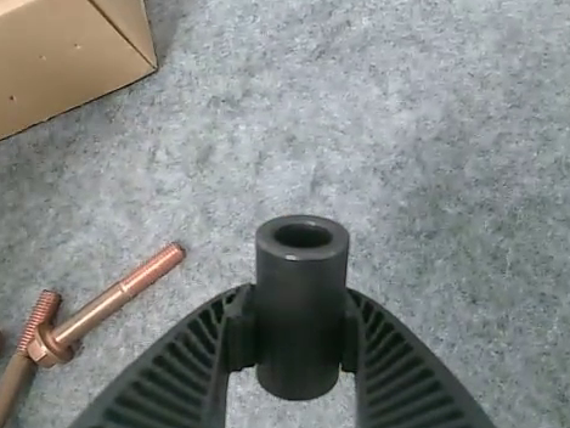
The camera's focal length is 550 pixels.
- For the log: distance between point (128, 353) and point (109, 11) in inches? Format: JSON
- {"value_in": 5.8}
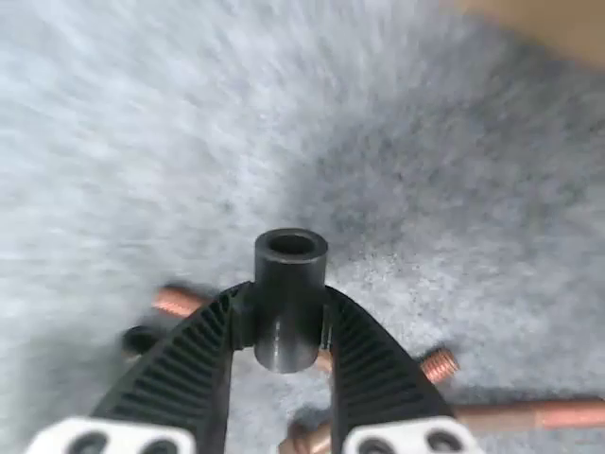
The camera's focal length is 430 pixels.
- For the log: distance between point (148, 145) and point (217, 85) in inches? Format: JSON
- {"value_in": 1.1}
